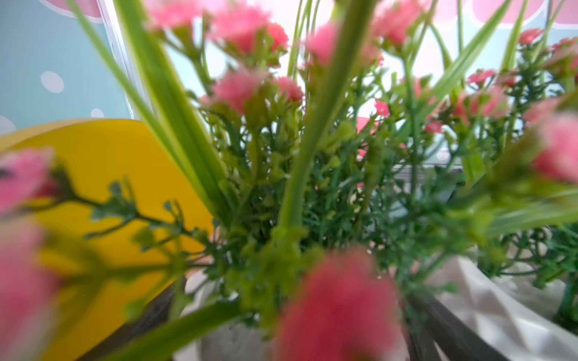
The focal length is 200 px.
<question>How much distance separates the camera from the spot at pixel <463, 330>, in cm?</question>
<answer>6.0 cm</answer>
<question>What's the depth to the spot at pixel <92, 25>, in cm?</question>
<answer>30.0 cm</answer>
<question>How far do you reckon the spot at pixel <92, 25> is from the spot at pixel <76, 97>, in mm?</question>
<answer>104 mm</answer>
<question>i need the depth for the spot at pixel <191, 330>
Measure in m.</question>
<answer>0.064 m</answer>
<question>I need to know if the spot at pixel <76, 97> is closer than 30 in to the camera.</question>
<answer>yep</answer>
